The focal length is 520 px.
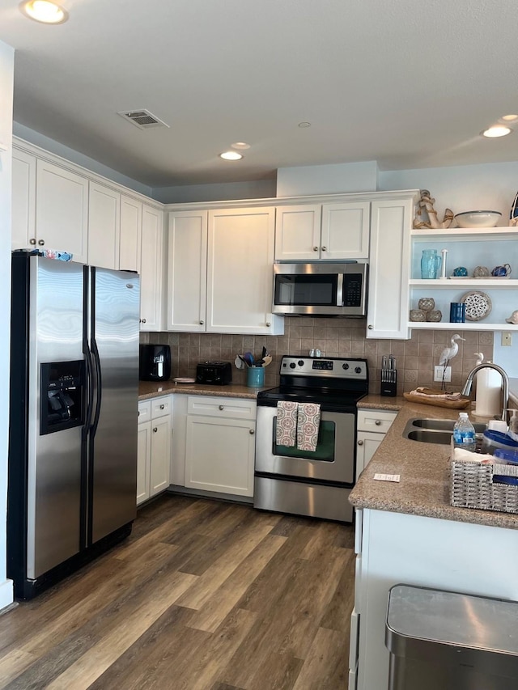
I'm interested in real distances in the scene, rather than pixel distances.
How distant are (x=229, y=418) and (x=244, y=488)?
0.53 metres

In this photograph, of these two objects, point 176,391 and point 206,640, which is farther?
point 176,391

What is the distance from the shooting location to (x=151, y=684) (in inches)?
77.7

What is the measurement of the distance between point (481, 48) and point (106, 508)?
117 inches

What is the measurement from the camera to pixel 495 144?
11.2 ft

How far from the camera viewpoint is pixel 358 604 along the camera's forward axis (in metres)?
1.64

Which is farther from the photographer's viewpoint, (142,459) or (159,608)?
(142,459)

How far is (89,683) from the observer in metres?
1.96

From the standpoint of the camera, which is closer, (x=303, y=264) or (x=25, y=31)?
(x=25, y=31)

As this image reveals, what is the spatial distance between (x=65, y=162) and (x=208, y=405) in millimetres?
1930

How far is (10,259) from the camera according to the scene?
242 cm

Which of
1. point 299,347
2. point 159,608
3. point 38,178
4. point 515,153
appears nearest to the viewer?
point 159,608

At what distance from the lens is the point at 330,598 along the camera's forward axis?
2643mm

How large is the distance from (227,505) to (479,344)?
2227mm

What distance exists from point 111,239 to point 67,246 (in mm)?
467

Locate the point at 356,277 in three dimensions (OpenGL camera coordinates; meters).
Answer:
(0.70, 0.49, -3.77)

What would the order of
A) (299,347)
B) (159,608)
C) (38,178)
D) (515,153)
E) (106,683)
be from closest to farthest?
(106,683) → (159,608) → (38,178) → (515,153) → (299,347)

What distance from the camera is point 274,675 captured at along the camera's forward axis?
205cm

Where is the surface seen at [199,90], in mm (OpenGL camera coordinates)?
(-307, 1314, -2689)

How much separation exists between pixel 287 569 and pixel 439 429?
1.16 metres

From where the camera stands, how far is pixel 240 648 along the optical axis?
87.5 inches

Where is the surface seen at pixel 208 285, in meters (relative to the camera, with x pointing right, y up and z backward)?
(-0.41, 0.49, -4.27)

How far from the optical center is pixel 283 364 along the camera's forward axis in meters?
4.26
